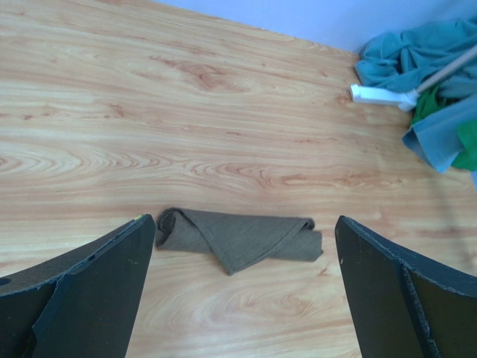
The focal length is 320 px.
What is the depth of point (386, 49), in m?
0.733
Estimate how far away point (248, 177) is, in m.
0.524
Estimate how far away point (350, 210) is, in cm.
58.8
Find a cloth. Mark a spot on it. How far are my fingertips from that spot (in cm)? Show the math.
Where the fingertips would meet: pixel (244, 223), depth ≈ 14.9 cm
Cloth: pixel (245, 239), depth ≈ 46.2 cm
Ahead = object depth - fingertip depth = 46.2 - 14.9 = 31.3 cm
Right of the fingertips ≈ -0.1 cm
Down from the fingertips ≈ 6.3 cm
Straight-line distance = sqrt(ahead^2 + right^2 + down^2) = sqrt(31.3^2 + (-0.1)^2 + 6.3^2) = 31.9 cm
